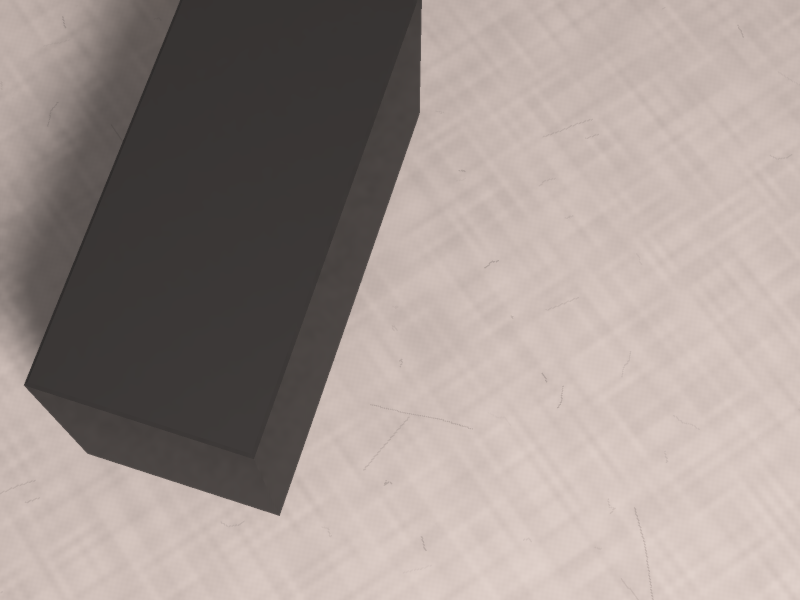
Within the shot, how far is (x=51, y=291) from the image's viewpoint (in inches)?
16.58

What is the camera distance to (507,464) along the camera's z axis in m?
0.407

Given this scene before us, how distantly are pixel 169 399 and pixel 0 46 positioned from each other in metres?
0.153

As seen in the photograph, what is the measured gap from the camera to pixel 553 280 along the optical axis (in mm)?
422

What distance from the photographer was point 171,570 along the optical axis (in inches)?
15.71

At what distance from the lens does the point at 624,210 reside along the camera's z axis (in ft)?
1.402

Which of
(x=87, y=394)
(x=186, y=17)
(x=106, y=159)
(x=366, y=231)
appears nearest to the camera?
(x=87, y=394)

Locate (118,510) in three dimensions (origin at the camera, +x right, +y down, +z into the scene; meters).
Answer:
(-0.072, 0.054, 0.404)

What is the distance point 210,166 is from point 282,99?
0.023 metres

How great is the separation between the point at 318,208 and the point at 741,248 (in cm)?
13.2

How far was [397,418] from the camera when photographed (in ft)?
1.347

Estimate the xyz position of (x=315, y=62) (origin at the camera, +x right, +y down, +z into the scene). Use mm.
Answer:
(-19, -54, 361)

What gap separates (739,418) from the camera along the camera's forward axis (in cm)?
41.0

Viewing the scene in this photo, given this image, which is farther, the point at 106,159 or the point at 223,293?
the point at 106,159

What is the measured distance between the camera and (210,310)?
1.127 ft

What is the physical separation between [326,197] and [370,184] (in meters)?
0.033

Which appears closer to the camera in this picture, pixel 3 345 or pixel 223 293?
pixel 223 293
